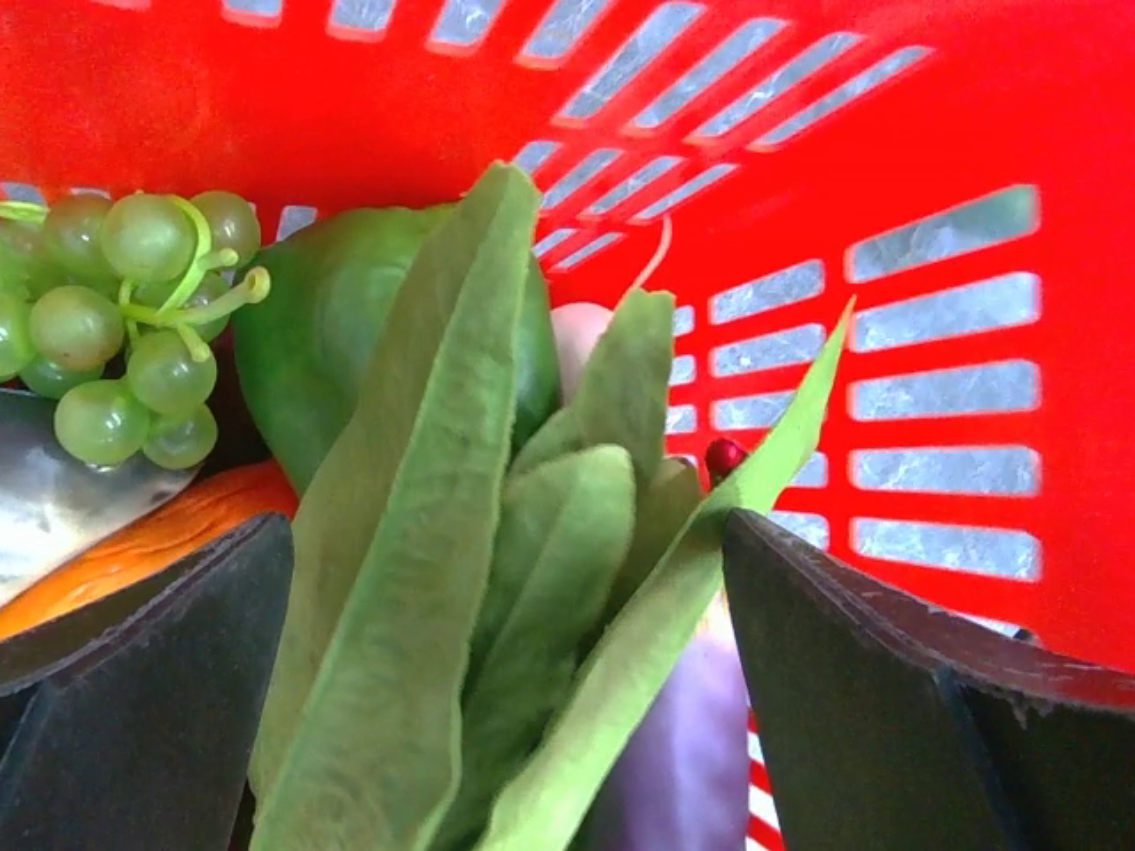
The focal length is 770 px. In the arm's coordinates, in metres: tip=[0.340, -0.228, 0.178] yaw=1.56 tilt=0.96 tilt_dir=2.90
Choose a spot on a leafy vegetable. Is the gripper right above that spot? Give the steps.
Leafy vegetable: at (394, 527)
Going straight down, the gripper lands at: (503, 523)
Offset right in the picture ~ -0.023 m
Offset up in the picture ~ 0.001 m
Picture right, in the arm's axes = (cos(yaw), sin(yaw)) = (cos(1.56), sin(1.56)) = (0.011, 1.000)
Picture up, in the arm's axes = (-sin(yaw), cos(yaw)) = (-1.000, 0.011)
Move = offset right * picture right + offset up * picture up = -0.023 * (0.011, 1.000) + 0.001 * (-1.000, 0.011) = (-0.001, -0.023) m
Target = tip + move = (0.340, -0.228) + (-0.001, -0.023) = (0.339, -0.251) m
Distance to move = sqrt((-0.001)**2 + (-0.023)**2) = 0.023 m
Lined up (within 0.02 m)? 0.023 >= 0.02, so no
